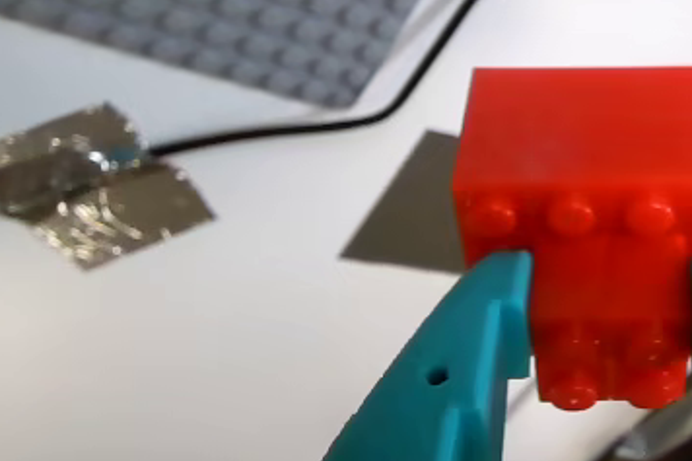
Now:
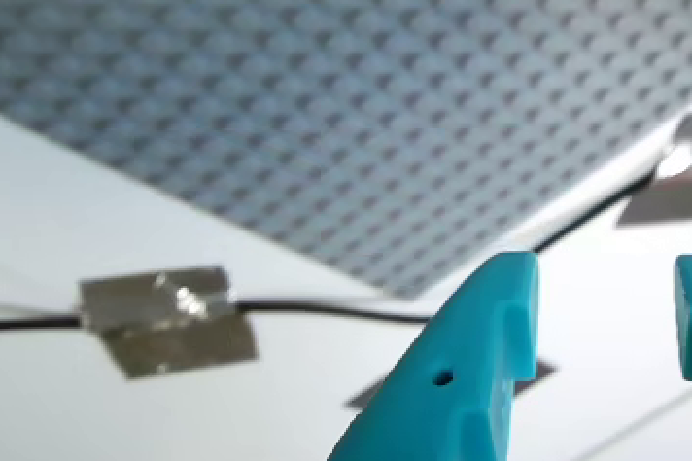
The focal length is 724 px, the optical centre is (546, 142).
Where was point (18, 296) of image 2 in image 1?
out of view
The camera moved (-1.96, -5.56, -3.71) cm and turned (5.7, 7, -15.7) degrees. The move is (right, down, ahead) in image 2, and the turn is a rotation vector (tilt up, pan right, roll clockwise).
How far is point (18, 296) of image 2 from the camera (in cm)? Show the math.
Match in image 1: out of view, so can't triangulate
Estimated depth ≈ 17.5 cm
